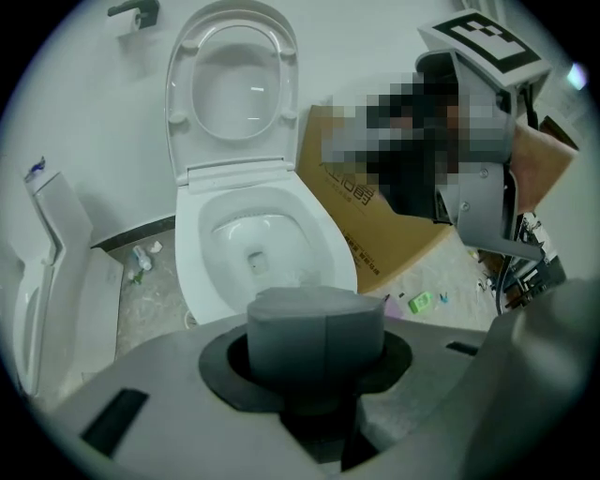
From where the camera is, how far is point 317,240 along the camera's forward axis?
33.9 cm

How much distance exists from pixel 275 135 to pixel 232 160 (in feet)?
0.50

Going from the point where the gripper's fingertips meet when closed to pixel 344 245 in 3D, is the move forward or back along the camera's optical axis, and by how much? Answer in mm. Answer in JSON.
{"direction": "forward", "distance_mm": 192}

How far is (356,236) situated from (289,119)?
1.708 feet

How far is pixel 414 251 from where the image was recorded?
0.41 meters

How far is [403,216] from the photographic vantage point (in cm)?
40.6

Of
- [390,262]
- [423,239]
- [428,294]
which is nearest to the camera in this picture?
[423,239]

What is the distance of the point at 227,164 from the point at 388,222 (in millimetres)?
569

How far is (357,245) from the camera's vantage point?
2.028 feet

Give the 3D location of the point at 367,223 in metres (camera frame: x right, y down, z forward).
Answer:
(0.264, -0.062, 0.542)

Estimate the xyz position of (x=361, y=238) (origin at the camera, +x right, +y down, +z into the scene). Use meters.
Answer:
(0.259, -0.001, 0.589)

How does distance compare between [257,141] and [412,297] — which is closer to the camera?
[257,141]

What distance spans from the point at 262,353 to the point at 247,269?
0.49 meters

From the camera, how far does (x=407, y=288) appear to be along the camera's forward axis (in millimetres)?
771

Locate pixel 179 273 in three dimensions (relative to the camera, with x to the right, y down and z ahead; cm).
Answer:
(-20.8, 5.9, 19.3)

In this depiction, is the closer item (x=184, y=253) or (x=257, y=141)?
(x=184, y=253)

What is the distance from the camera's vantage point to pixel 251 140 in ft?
1.14

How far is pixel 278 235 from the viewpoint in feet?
1.65

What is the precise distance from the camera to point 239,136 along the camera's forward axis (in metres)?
0.36

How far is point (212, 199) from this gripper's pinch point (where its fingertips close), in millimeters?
367

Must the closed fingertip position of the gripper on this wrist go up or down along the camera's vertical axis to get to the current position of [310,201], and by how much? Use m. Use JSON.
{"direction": "up", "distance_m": 0.160}

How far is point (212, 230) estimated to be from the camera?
14.13 inches

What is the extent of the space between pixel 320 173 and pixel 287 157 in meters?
0.28

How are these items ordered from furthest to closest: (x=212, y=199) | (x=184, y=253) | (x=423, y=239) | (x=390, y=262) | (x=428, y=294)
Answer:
(x=428, y=294) → (x=390, y=262) → (x=423, y=239) → (x=212, y=199) → (x=184, y=253)

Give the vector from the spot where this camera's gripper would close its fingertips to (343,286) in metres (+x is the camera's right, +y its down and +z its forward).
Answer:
(0.066, 0.032, 0.130)

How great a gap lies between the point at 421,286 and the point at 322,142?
111.4 centimetres

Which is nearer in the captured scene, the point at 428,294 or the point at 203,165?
the point at 203,165
